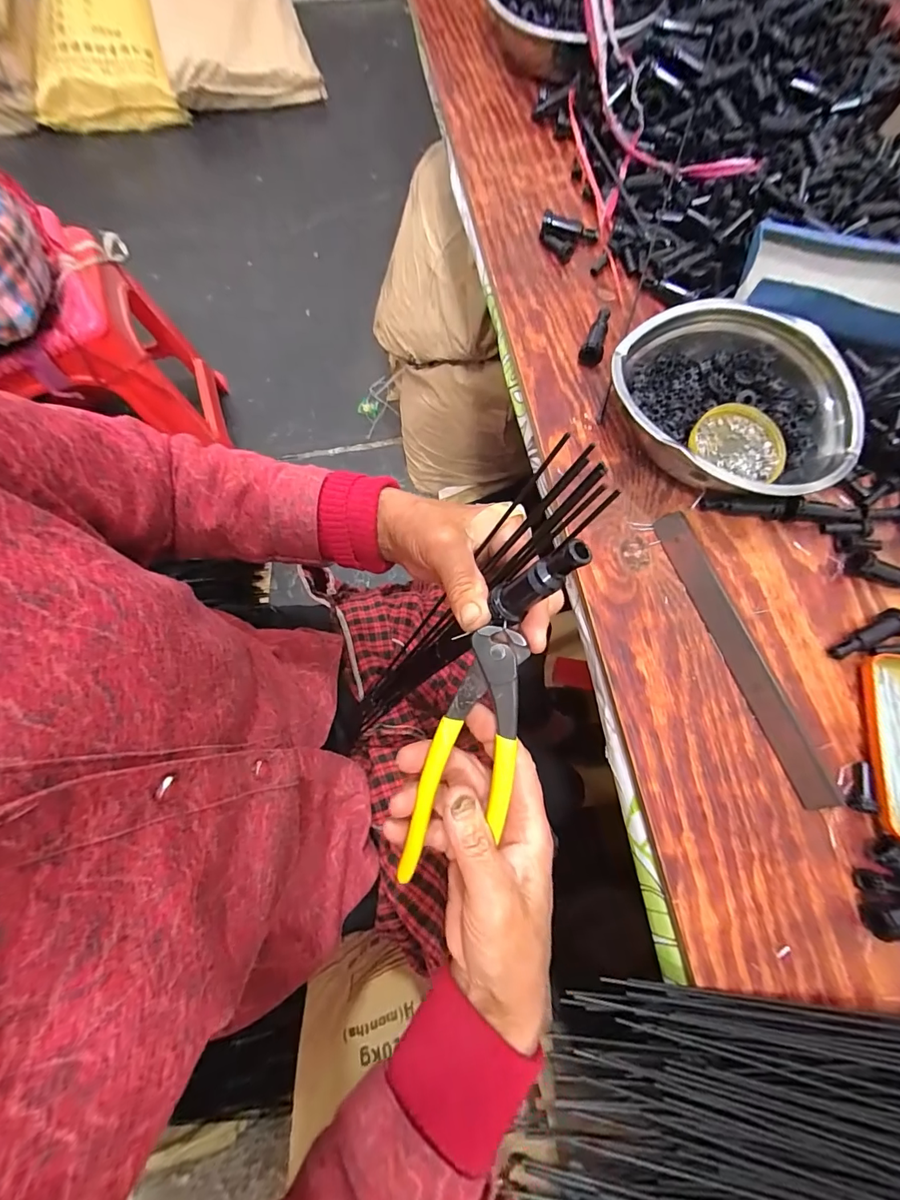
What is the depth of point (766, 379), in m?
0.39
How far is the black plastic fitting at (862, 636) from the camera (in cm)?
39.6
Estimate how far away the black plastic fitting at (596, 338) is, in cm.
48.0
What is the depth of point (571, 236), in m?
0.51
